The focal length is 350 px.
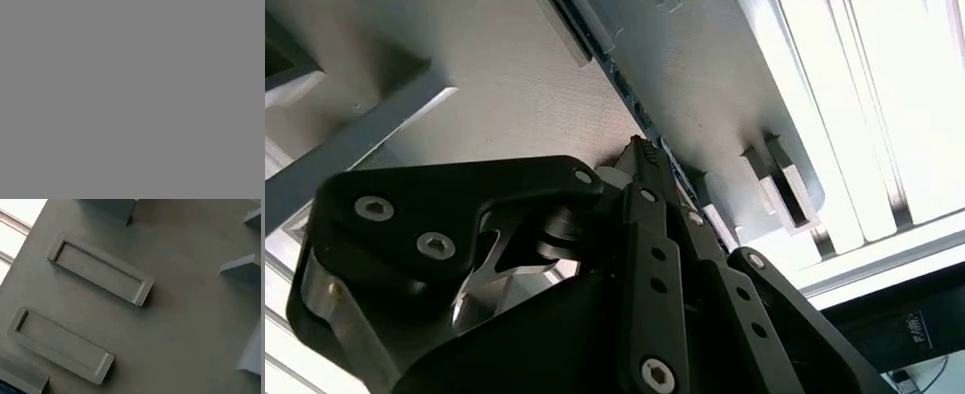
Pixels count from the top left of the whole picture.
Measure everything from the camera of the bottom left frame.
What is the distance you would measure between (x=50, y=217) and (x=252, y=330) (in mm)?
133

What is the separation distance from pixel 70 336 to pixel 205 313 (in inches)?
3.08

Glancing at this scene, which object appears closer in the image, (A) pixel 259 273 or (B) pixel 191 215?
(A) pixel 259 273

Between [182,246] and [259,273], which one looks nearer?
[259,273]

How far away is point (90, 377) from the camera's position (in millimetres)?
186

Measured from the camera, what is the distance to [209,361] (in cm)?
20.7

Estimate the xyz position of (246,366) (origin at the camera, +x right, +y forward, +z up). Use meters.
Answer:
(0.064, 0.205, -0.039)

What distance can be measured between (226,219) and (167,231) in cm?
3.5

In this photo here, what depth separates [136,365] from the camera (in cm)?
20.1

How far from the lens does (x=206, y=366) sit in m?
0.206

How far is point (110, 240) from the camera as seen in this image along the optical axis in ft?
0.660

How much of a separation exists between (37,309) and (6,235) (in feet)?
0.160

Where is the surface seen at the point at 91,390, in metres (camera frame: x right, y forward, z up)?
(-0.022, 0.198, -0.053)

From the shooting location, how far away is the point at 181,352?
204 millimetres

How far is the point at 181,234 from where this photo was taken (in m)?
0.206

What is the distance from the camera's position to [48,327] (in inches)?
7.35

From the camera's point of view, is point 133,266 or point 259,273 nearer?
point 259,273

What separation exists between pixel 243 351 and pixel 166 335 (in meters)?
0.045

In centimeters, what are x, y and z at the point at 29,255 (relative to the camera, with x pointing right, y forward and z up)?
(-5.8, 19.5, 2.4)

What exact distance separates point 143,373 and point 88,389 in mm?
33

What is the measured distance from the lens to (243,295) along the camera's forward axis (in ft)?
0.688
